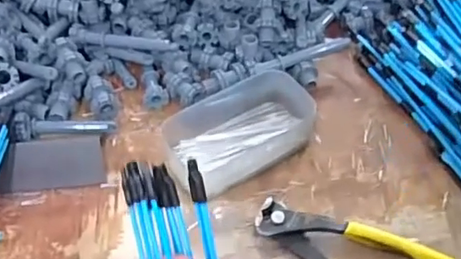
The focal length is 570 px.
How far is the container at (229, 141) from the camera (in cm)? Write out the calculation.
Edge pixels: (169, 170), (310, 94)
True span ≈ 12.7 cm
Span in pixels = √((310 − 169)² + (170 − 94)²) = 160 px
Depth = focal length × true span / span in pixels = 570 × 12.7 / 160 = 45.2 cm
